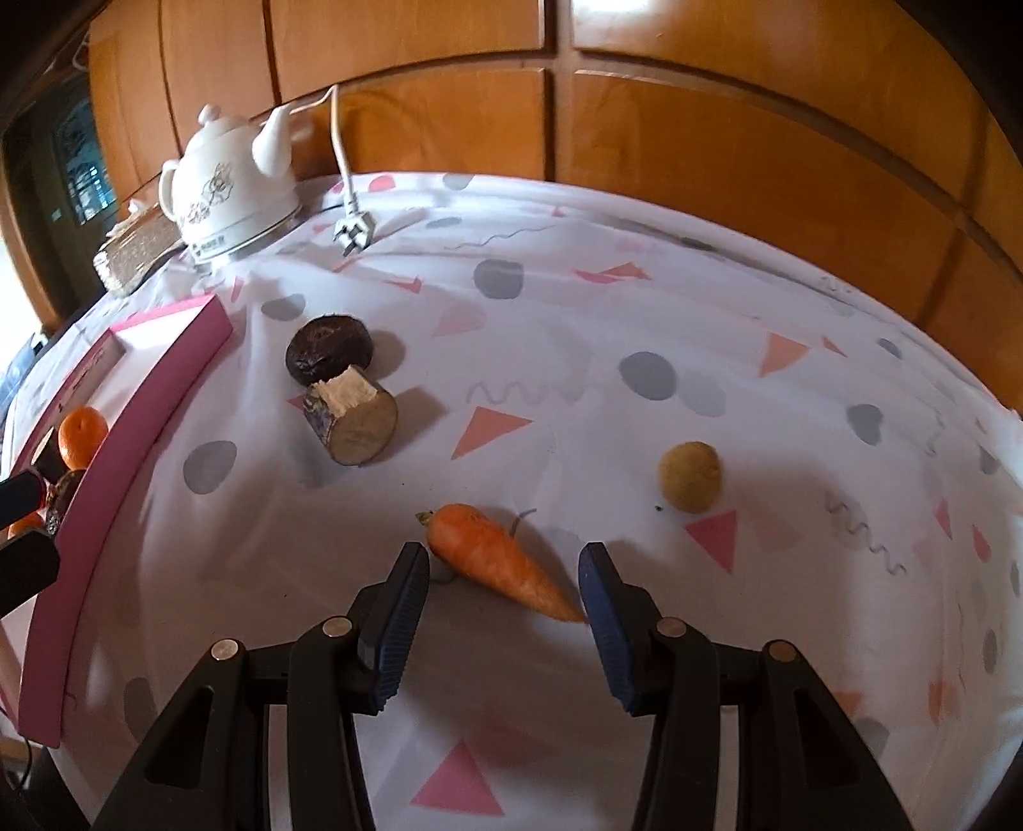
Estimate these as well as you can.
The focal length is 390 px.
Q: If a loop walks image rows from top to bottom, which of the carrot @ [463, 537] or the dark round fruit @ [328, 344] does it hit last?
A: The carrot
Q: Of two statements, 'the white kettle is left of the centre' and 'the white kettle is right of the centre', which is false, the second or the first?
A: The second
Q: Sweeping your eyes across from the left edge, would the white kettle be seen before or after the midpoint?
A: Before
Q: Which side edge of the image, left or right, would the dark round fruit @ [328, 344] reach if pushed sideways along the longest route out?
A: Right
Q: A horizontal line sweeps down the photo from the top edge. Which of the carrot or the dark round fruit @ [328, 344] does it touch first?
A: The dark round fruit
